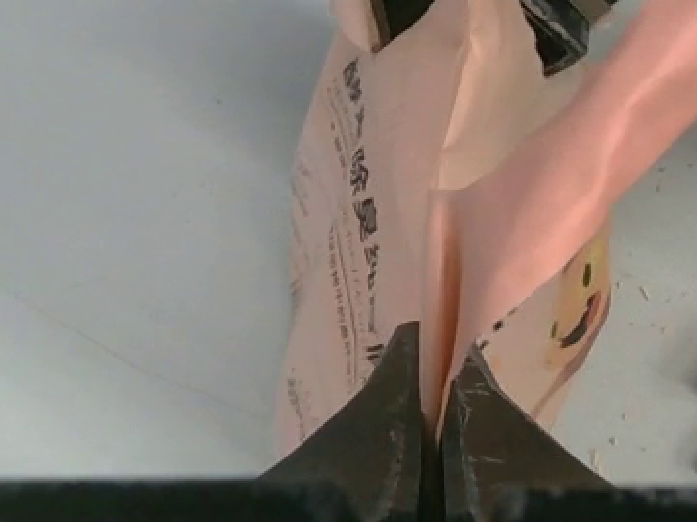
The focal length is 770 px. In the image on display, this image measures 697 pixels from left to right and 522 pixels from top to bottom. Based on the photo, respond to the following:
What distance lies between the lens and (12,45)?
0.500 metres

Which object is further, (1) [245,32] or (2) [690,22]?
(1) [245,32]

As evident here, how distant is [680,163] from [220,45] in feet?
0.865

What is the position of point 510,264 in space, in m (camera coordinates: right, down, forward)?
(0.021, 0.001, 0.097)

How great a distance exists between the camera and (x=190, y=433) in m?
0.433

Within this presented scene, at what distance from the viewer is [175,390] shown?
43.9 centimetres

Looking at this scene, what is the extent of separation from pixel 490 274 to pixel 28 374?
43.1 centimetres

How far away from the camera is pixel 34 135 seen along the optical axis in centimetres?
48.8

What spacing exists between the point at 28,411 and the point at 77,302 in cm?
7.0

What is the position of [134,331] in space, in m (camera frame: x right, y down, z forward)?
(-0.120, 0.040, 0.451)

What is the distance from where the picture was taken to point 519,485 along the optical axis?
7.5 cm

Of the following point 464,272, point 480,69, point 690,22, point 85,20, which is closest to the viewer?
point 690,22

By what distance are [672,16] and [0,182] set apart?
47.7 cm

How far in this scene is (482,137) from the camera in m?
0.139

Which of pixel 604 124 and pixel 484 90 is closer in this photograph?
pixel 604 124

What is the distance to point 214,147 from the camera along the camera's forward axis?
1.457ft

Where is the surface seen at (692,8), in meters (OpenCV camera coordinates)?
(0.041, -0.030, 0.086)

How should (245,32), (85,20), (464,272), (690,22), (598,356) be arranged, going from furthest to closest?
(85,20) > (245,32) > (598,356) > (464,272) > (690,22)

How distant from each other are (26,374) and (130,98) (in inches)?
6.81

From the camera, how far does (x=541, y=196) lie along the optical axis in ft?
0.306

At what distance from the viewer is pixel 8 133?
49.5cm

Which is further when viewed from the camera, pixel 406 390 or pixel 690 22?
pixel 406 390

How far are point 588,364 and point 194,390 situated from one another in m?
0.213
